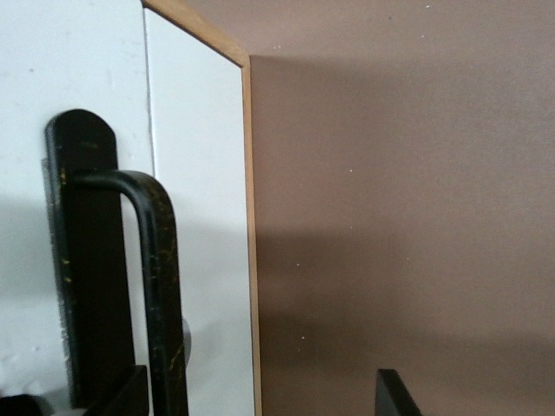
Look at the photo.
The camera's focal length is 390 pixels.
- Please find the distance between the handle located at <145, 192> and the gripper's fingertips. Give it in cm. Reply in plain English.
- Right now, the handle located at <145, 192> is 9.5 centimetres from the gripper tips.
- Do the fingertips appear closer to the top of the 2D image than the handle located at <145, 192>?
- No.
